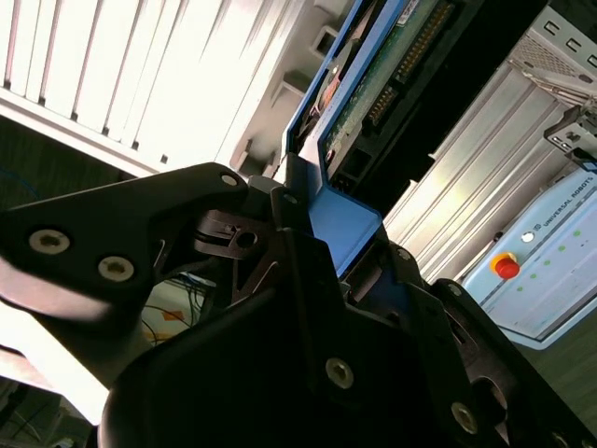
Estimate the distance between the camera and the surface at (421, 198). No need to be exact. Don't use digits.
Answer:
Fifty-two centimetres.
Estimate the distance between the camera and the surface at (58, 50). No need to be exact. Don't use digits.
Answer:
Forty-two centimetres.
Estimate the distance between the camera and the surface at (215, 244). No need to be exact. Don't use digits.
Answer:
Eleven centimetres.
